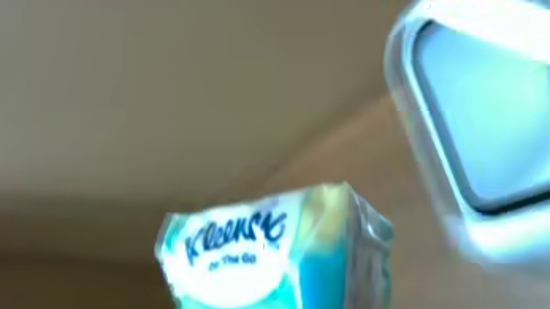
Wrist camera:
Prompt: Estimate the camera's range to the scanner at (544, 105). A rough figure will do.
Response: 6 inches

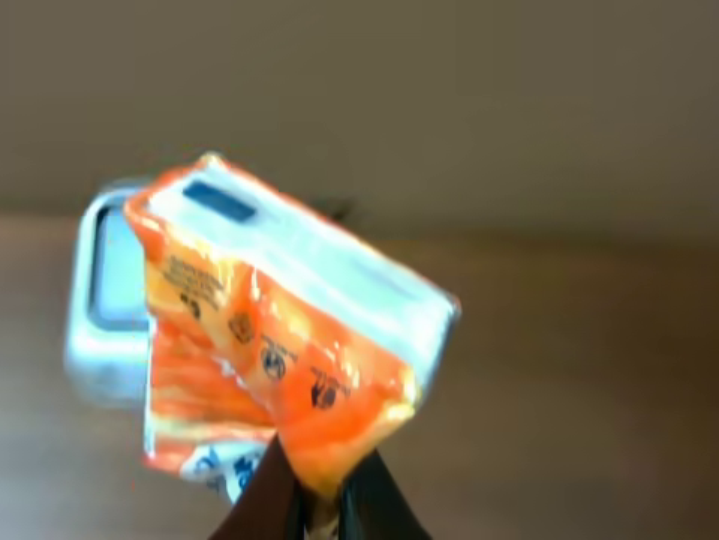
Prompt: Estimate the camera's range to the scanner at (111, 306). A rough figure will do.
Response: 11 inches

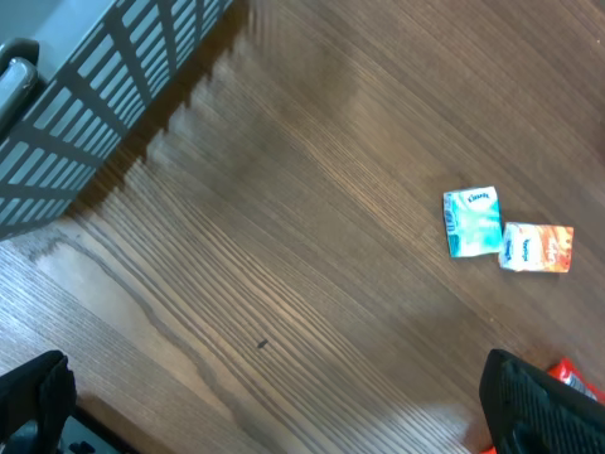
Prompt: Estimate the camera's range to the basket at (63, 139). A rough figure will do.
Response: 10 inches

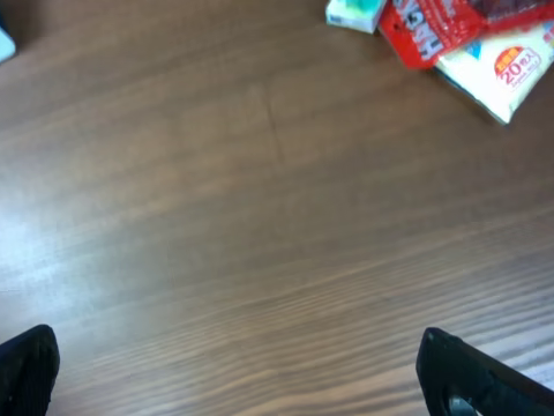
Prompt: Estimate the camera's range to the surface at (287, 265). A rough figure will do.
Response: 16 inches

